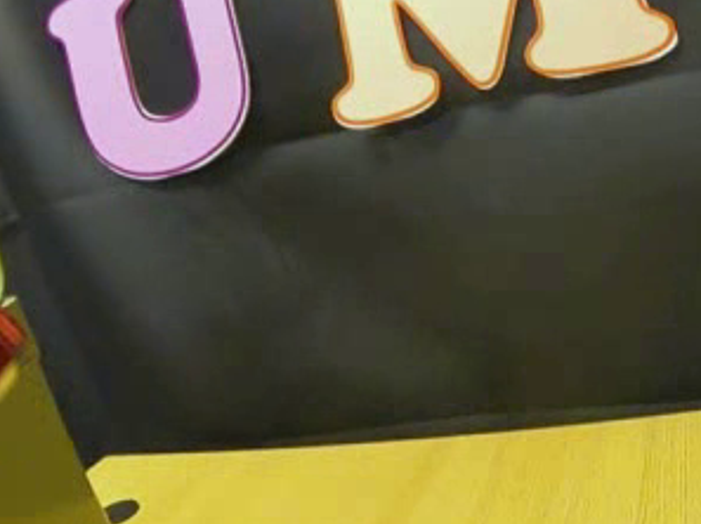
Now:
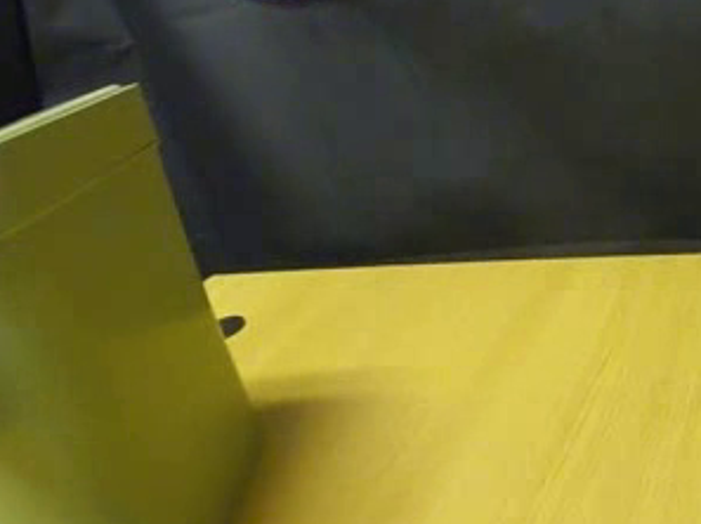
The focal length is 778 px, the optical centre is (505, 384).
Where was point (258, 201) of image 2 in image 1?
[145, 390]
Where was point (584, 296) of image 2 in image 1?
[454, 473]
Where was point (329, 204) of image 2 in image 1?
[212, 381]
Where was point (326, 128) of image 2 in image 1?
[205, 308]
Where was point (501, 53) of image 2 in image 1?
[365, 233]
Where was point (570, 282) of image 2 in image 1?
[440, 458]
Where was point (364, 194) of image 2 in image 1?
[245, 372]
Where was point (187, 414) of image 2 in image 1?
out of view
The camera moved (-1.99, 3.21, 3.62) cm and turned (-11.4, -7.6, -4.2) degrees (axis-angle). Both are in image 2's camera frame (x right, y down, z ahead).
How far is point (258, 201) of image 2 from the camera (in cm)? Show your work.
In image 1: (145, 390)
Lens distortion: too large to triangulate
Depth by eye ~ 87.4 cm
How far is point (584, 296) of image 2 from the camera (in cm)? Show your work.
In image 1: (454, 473)
Lens distortion: too large to triangulate
Depth by eye ~ 58.3 cm
